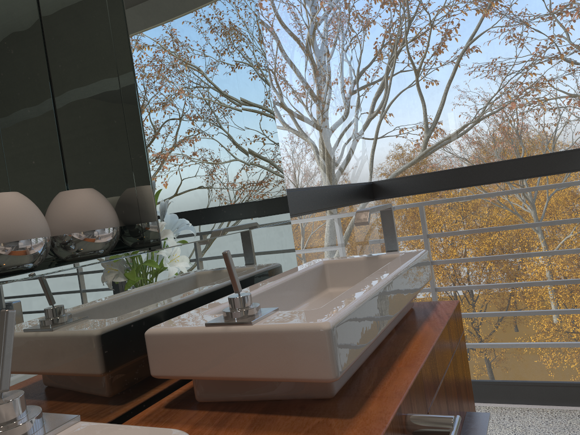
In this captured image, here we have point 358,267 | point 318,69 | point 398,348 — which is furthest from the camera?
point 318,69

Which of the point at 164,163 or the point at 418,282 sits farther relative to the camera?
the point at 418,282

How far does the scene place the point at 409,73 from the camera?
184 inches

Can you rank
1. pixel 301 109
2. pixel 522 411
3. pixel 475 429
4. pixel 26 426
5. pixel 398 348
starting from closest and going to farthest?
1. pixel 26 426
2. pixel 398 348
3. pixel 475 429
4. pixel 522 411
5. pixel 301 109

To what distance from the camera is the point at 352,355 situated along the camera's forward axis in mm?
775

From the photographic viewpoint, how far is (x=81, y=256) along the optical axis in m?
0.92

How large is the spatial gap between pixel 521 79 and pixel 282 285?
360cm

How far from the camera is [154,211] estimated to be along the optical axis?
3.26 ft

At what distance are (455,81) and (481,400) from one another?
2988mm

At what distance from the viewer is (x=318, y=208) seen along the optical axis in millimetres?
1812

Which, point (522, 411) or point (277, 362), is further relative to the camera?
point (522, 411)

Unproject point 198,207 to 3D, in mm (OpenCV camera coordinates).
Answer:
(-203, -11, 1116)

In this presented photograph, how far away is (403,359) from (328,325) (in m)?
0.31

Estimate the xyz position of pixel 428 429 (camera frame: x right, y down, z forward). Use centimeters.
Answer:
(21, 32, 75)

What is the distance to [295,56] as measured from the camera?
3.86 meters

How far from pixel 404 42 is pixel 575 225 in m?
21.8

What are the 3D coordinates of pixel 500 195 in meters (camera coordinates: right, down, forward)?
(2.49, -0.20, 5.92)

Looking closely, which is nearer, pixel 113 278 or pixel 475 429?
pixel 113 278

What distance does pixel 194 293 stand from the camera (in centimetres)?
109

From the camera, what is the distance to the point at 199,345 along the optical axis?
2.67 ft

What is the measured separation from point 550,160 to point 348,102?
1251 cm

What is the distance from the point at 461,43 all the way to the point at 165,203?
4.06 meters

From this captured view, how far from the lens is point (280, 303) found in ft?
3.89
